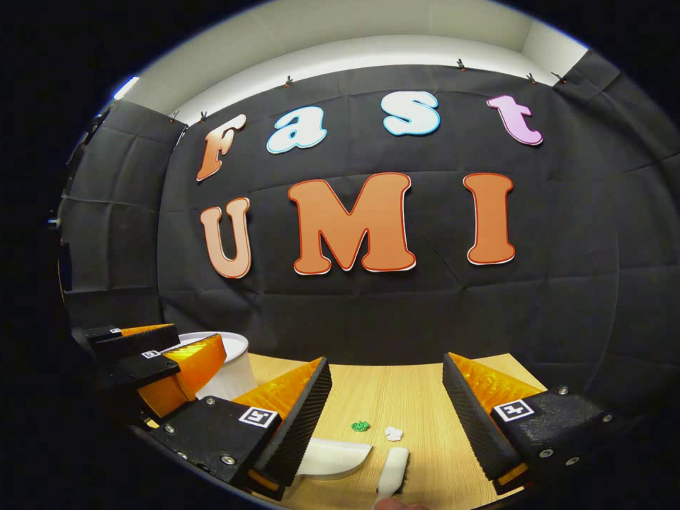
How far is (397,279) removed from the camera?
587 mm

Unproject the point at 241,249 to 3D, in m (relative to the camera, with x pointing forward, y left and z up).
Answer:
(0.695, 0.323, 0.021)

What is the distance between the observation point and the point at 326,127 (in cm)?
61.5

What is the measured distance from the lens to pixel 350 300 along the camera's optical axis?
2.060 ft

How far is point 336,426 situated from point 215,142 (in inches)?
44.02

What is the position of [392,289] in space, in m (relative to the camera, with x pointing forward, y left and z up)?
(0.592, -0.141, -0.105)

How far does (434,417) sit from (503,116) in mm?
981

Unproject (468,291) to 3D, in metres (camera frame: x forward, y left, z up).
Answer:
(0.532, -0.342, -0.112)

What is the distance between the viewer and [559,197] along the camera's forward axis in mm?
422

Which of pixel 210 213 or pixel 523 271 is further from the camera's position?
pixel 210 213

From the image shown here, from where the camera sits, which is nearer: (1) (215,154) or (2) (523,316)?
(2) (523,316)

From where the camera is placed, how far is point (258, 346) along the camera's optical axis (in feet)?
2.386

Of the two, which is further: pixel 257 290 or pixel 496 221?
pixel 257 290

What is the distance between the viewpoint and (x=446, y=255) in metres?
0.544

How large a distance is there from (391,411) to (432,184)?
65.0 centimetres

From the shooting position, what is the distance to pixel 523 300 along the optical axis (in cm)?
48.2

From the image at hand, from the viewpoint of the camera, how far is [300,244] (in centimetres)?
65.5

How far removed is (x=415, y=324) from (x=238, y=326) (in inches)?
24.15

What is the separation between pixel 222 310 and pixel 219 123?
865 mm

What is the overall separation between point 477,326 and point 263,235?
2.342 ft

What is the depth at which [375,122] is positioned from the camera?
571 mm
